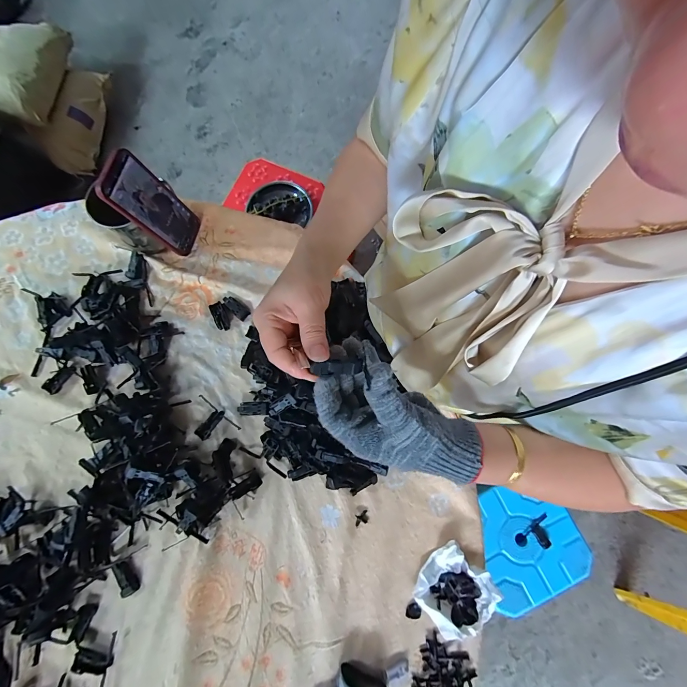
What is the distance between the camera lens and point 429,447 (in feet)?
0.823

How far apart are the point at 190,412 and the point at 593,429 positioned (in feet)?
1.664

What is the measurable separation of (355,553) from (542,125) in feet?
1.714

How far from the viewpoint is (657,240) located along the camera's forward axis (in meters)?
0.156

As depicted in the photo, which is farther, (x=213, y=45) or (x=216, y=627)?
(x=213, y=45)

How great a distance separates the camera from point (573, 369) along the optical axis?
0.203 meters

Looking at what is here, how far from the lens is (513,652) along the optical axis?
45.68 inches

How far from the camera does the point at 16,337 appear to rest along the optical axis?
0.532 m

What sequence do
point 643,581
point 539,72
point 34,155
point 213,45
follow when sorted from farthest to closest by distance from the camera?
point 213,45 → point 34,155 → point 643,581 → point 539,72

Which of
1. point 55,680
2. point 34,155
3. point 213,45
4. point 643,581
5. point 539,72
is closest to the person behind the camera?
point 539,72

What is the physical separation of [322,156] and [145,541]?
5.238 ft

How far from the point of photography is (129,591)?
1.468ft

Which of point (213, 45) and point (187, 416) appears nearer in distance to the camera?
point (187, 416)

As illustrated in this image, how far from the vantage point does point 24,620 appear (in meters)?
0.436

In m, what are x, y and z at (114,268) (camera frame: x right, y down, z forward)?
(-0.399, -0.130, 0.550)

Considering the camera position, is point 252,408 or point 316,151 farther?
point 316,151

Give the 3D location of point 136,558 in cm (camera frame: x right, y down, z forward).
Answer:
(-30.3, 31.5, 46.3)

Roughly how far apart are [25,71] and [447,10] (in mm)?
2066

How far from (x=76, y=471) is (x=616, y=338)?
672mm

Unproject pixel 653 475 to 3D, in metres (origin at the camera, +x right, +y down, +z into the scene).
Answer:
(0.235, 0.100, 0.240)

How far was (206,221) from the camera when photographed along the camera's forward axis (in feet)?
1.864

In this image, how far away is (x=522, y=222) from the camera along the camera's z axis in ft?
0.616

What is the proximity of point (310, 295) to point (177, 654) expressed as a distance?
1.760 feet
